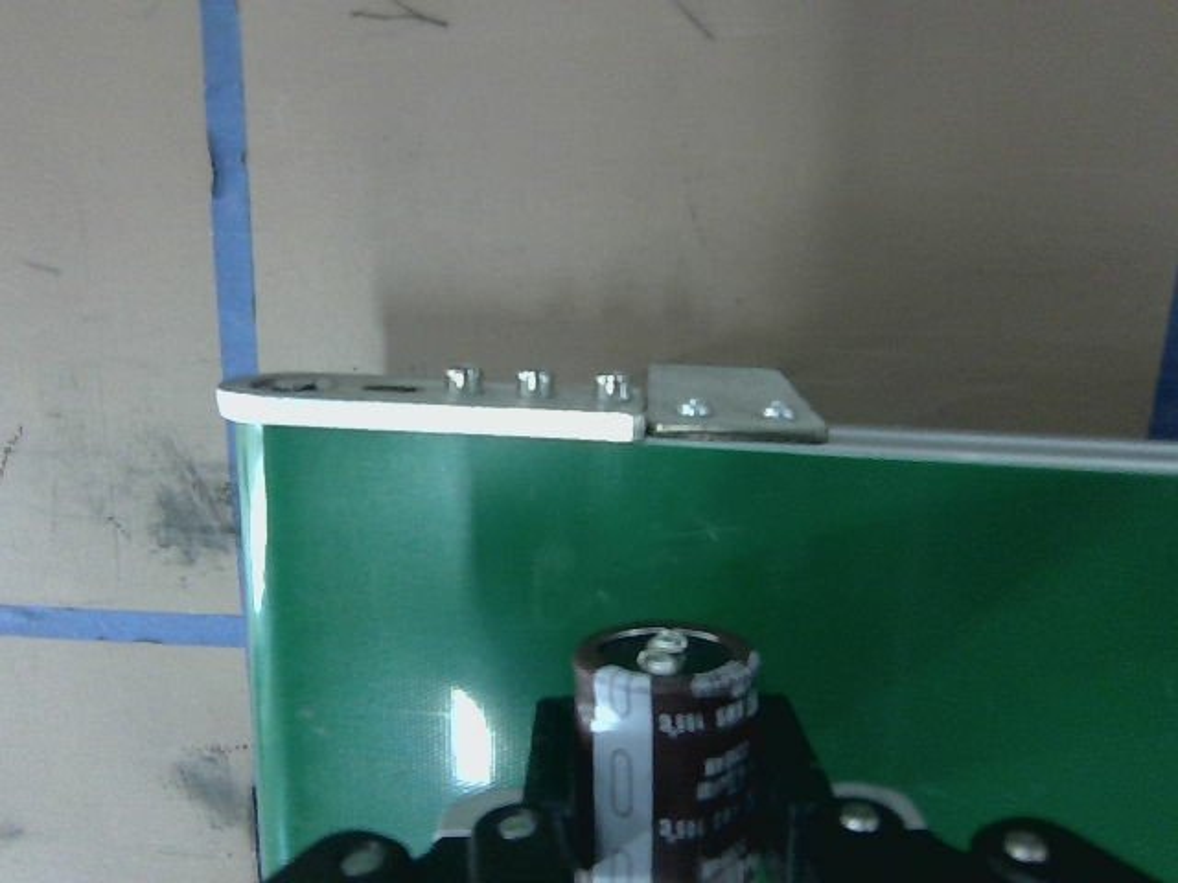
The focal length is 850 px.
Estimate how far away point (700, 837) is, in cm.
12.9
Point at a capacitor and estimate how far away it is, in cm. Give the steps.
Location: (665, 690)
Edges: (582, 753), (751, 753)
Span in the image = 751 - 582 = 169 px
Actual span ~ 2.6 cm
Depth = focal length * actual span / span in the image = 850 * 2.6 / 169 = 13.1 cm
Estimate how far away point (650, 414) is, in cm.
16.2
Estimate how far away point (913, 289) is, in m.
0.21
